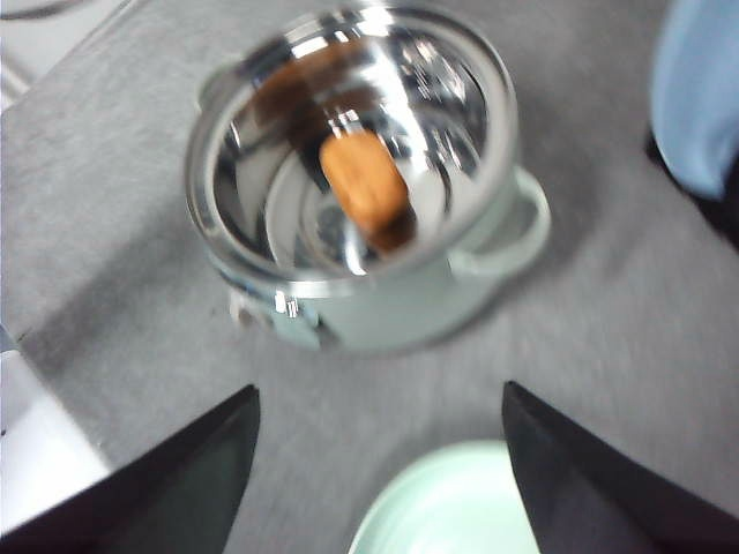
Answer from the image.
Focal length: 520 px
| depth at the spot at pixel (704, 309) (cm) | 38 |
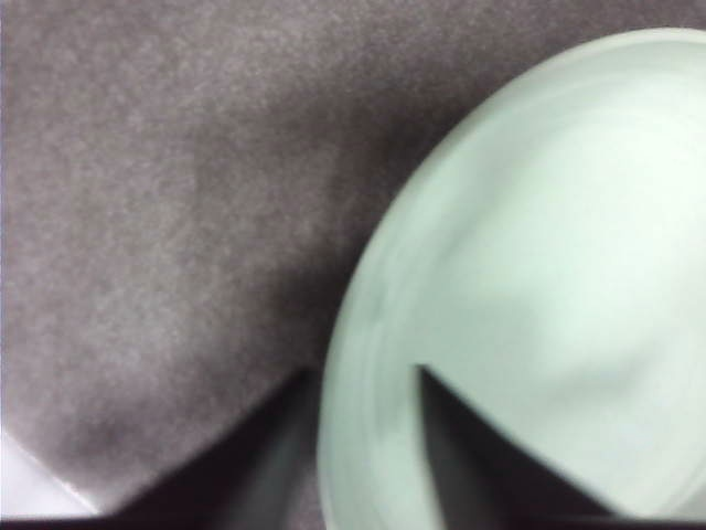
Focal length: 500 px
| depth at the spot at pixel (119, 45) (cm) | 11 |
